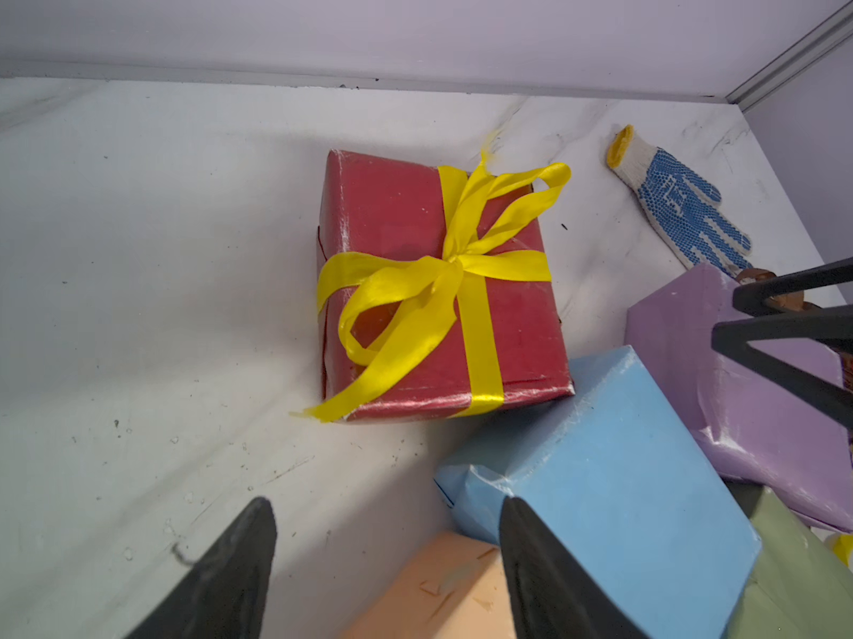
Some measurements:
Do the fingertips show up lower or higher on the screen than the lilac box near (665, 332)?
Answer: In the photo, the fingertips appear lower than the lilac box near (665, 332).
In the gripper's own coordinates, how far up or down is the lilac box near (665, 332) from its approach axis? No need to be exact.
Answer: It's 5 centimeters down in the gripper's frame.
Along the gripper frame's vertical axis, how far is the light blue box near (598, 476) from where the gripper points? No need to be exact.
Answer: Down: 7 centimeters.
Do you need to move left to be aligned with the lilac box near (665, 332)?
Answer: No.
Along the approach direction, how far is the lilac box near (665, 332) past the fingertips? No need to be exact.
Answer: About 19 centimeters.
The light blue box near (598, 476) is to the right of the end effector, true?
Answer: Yes.
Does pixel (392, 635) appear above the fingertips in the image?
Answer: No.
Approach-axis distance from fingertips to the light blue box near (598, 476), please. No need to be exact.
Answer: About 7 centimeters.
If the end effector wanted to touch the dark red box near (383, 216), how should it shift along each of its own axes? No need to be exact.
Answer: Left: 1 centimeter, up: 4 centimeters, forward: 13 centimeters.
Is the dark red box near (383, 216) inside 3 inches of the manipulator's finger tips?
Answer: No.
